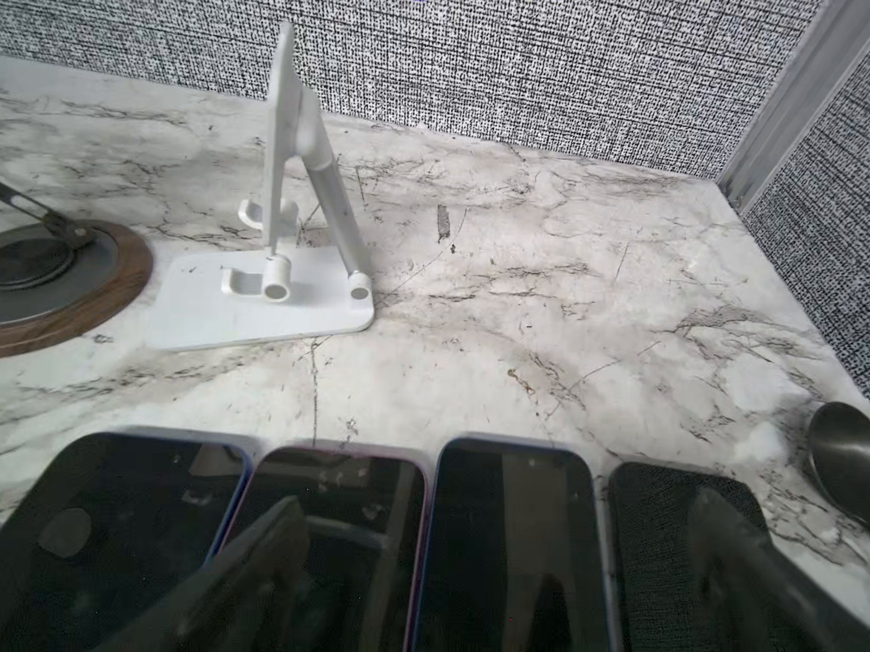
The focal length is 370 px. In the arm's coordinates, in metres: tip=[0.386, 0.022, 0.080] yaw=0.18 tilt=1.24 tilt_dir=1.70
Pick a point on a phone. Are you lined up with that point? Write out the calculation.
Phone: at (513, 591)
Going straight down, the gripper lands at: (458, 574)
Gap right in the image ≈ 0.020 m
Gap up in the image ≈ -0.005 m
Image right, in the arm's axes = (cos(yaw), sin(yaw)) = (cos(0.18), sin(0.18)) = (0.984, 0.179)
Image up, in the arm's axes = (-sin(yaw), cos(yaw)) = (-0.179, 0.984)
Move = gap right × image right + gap up × image up = 0.020 × (0.984, 0.179) + (-0.005) × (-0.179, 0.984) = (0.021, -0.001) m
Target = tip + move = (0.386, 0.022) + (0.021, -0.001) = (0.407, 0.021) m
Length of the move = √(0.021² + (-0.001)²) = 0.021 m
Lined up (within 0.02 m)? 0.021 ≥ 0.02, so no
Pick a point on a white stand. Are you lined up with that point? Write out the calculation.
White stand: at (201, 306)
Going straight down, the gripper lands at: (458, 574)
Gap right in the image ≈ -0.144 m
Gap up in the image ≈ 0.109 m
Image right, in the arm's axes = (cos(yaw), sin(yaw)) = (cos(0.18), sin(0.18)) = (0.984, 0.179)
Image up, in the arm's axes = (-sin(yaw), cos(yaw)) = (-0.179, 0.984)
Move = gap right × image right + gap up × image up = -0.144 × (0.984, 0.179) + 0.109 × (-0.179, 0.984) = (-0.161, 0.081) m
Target = tip + move = (0.386, 0.022) + (-0.161, 0.081) = (0.225, 0.103) m
Length of the move = √((-0.161)² + 0.081²) = 0.180 m
Lined up (within 0.02 m)? 0.180 ≥ 0.02, so no
